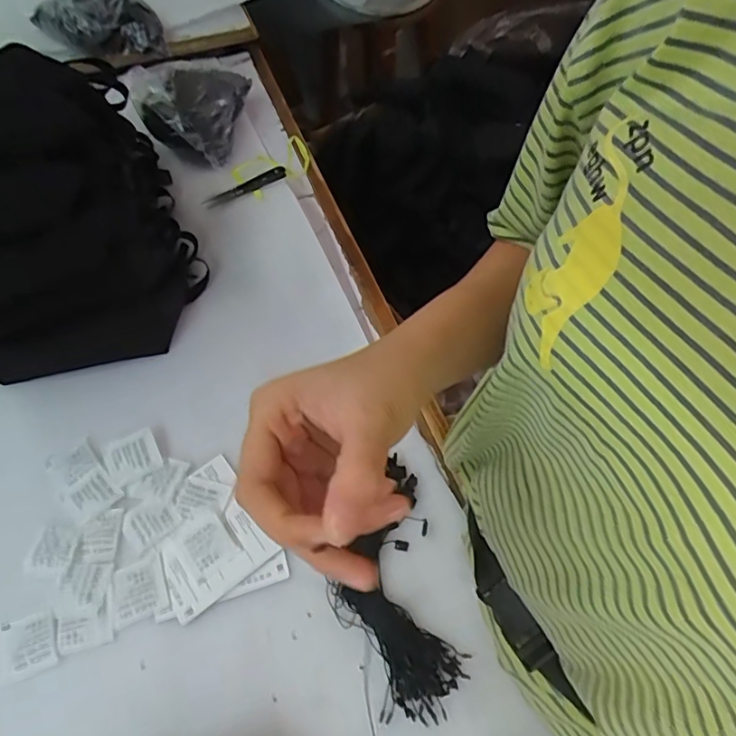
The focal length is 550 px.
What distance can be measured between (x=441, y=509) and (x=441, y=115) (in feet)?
2.529

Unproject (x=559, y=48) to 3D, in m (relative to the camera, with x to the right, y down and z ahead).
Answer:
(0.376, -0.629, 1.072)

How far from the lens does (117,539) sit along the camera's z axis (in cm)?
42.4

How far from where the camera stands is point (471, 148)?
0.968 metres

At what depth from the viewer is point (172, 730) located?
14.00 inches

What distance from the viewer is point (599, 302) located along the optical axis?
0.216 meters

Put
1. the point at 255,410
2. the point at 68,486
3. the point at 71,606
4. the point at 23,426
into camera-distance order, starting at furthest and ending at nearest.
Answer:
1. the point at 23,426
2. the point at 68,486
3. the point at 71,606
4. the point at 255,410

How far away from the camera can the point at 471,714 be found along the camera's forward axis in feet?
1.154

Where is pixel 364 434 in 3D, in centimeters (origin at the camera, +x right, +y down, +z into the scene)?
(-0.1, 2.6, 21.2)

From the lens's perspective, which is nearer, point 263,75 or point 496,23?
point 263,75

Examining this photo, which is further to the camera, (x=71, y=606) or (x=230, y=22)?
(x=230, y=22)

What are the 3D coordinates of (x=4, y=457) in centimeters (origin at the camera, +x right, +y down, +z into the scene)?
(-32.8, 8.1, 49.1)

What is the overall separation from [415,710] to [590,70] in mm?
378

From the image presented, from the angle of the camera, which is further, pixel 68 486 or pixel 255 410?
pixel 68 486

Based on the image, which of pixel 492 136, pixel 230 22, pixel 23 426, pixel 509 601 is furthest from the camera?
pixel 492 136

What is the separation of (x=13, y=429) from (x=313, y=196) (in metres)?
0.394

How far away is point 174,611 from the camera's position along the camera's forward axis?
39.7 centimetres

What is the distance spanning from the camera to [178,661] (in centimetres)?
37.9

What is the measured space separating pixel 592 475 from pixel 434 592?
0.200 m

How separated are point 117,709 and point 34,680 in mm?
63

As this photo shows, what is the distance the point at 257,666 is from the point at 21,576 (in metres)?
0.193

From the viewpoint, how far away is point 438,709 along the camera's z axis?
0.353 m

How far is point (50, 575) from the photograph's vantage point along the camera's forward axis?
406mm
